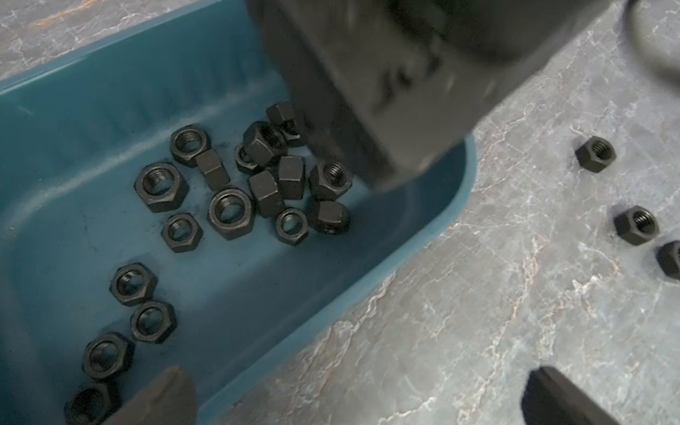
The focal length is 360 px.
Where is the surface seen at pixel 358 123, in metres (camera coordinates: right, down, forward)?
(0.004, -0.017, 0.071)

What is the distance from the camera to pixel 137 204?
0.702ft

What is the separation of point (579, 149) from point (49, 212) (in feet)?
1.108

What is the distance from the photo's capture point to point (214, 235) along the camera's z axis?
0.698ft

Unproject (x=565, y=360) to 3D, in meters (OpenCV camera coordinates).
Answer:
(0.127, 0.077, 0.207)

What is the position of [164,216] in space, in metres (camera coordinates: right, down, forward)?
(-0.100, 0.001, 0.213)

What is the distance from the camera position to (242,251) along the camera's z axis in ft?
0.692

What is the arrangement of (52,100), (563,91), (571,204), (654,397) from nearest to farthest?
(52,100), (654,397), (571,204), (563,91)

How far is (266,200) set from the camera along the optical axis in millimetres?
199

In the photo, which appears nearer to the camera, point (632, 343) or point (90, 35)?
point (632, 343)

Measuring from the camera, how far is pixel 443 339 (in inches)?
8.10

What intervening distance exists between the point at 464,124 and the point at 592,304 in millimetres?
204

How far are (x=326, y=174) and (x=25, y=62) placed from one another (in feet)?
0.716

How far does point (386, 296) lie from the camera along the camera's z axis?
21.1 centimetres

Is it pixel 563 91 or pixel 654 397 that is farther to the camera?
pixel 563 91

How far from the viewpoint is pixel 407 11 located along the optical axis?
0.071 m

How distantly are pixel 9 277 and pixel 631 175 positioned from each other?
0.388 meters

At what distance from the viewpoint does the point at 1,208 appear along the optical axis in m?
0.198

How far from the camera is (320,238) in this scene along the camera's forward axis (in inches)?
8.55

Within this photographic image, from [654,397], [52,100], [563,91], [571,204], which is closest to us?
[52,100]

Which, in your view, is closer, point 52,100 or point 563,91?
point 52,100

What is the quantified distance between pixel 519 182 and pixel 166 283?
0.741 ft

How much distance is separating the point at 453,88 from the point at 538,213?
19.6 centimetres
